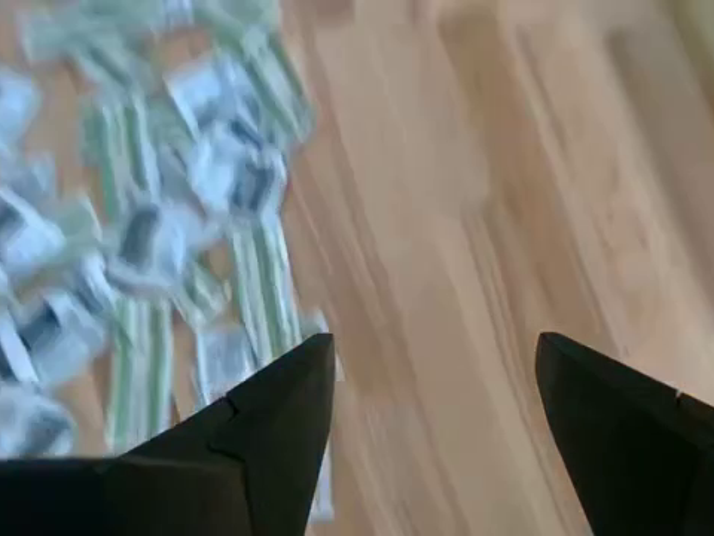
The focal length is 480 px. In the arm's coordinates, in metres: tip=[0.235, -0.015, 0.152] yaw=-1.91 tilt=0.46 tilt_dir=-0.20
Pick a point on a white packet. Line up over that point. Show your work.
White packet: at (29, 429)
Spot straight below the gripper: (435, 327)
Offset right in the image ≈ -0.236 m
Offset up in the image ≈ -0.060 m
Image right, in the arm's axes = (cos(yaw), sin(yaw)) = (cos(-1.91), sin(-1.91)) = (-0.333, -0.943)
Image up, in the arm's axes = (-sin(yaw), cos(yaw)) = (0.943, -0.333)
Move = offset right × image right + offset up × image up = -0.236 × (-0.333, -0.943) + (-0.060) × (0.943, -0.333) = (0.022, 0.243) m
New position = tip + move = (0.235, -0.015) + (0.022, 0.243) = (0.257, 0.228) m
Distance to move = √(0.022² + 0.243²) = 0.244 m
Lined up before the move (within 0.02 m)? 0.244 ≥ 0.02, so no
